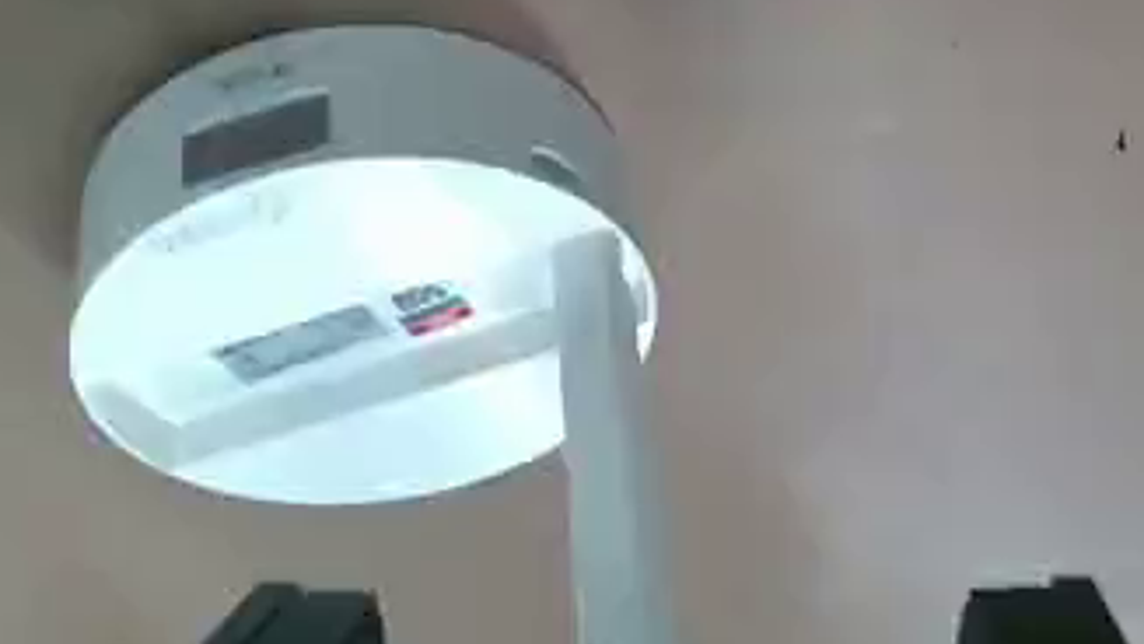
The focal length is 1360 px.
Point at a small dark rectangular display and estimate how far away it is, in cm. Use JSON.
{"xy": [232, 148], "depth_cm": 24.3}
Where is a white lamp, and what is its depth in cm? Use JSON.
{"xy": [372, 281], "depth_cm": 26.5}
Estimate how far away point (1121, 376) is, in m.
0.444
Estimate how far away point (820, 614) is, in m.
0.524
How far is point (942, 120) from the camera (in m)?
0.328
